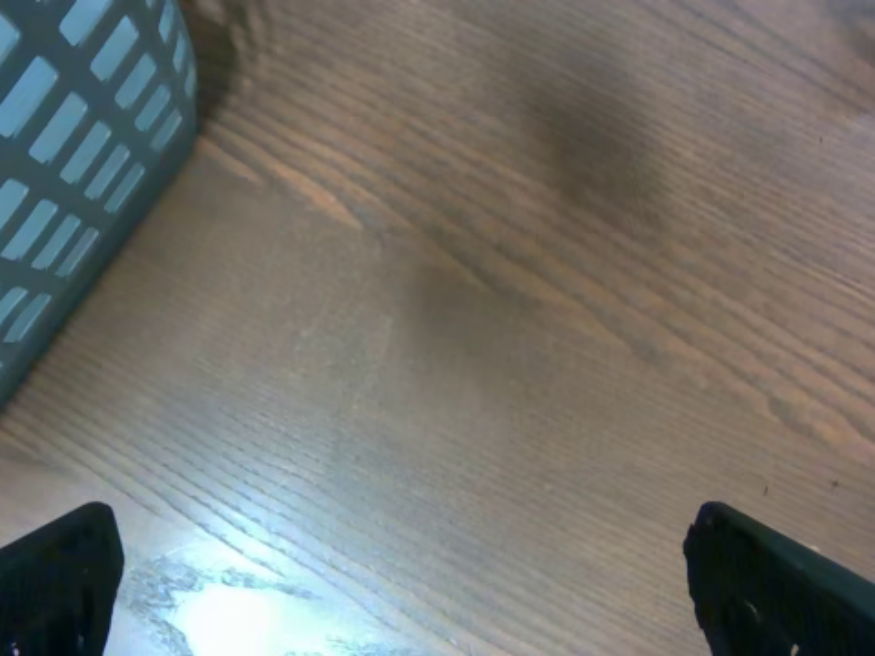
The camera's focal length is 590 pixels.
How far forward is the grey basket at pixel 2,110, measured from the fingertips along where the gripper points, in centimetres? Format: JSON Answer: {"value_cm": 11.7}
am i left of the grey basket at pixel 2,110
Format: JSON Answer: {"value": false}
